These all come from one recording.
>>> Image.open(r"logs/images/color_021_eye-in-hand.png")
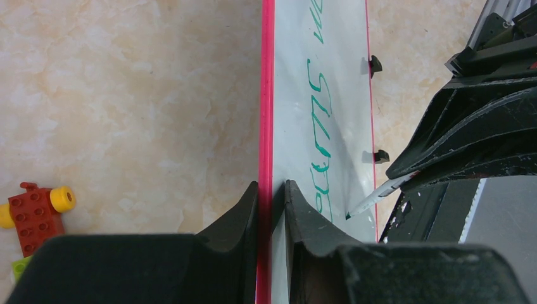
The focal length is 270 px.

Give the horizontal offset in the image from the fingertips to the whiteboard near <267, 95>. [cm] Left 0.3cm
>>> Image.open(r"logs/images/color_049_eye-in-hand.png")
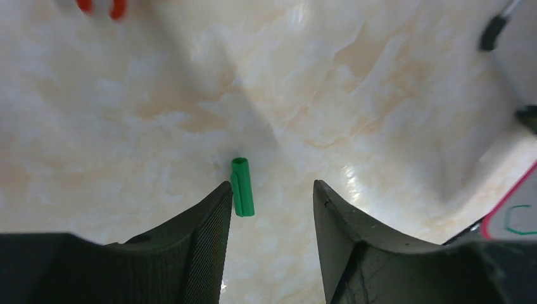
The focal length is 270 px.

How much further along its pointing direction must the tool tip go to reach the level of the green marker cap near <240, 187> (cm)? 1.6cm
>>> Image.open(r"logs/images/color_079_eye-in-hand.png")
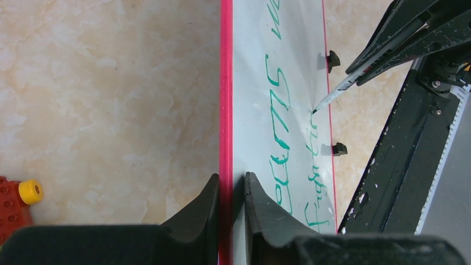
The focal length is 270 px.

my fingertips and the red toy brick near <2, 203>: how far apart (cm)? 27.8cm
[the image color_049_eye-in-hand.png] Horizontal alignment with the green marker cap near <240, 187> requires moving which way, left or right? Left
